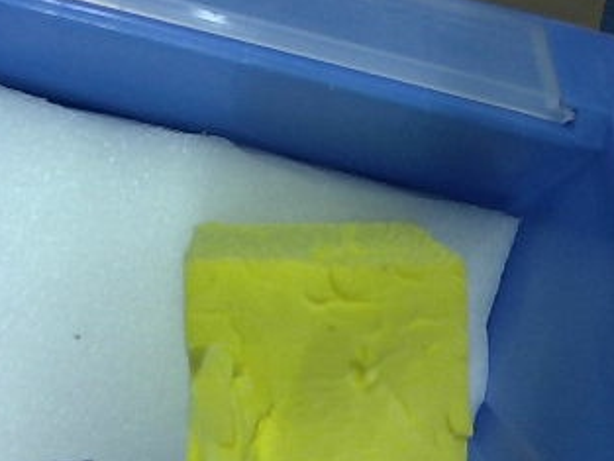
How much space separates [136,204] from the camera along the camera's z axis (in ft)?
0.761

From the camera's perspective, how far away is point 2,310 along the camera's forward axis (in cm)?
23.3

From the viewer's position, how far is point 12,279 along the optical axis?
23.2 centimetres

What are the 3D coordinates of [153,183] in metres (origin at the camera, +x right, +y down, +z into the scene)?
(-0.039, -0.012, 0.232)

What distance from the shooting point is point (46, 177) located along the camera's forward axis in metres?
0.230

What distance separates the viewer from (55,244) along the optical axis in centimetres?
23.2

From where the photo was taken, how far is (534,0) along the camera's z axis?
255mm

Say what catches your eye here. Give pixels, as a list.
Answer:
- yellow block [330,393]

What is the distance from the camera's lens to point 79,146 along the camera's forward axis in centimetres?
23.0

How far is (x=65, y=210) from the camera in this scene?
0.231 m
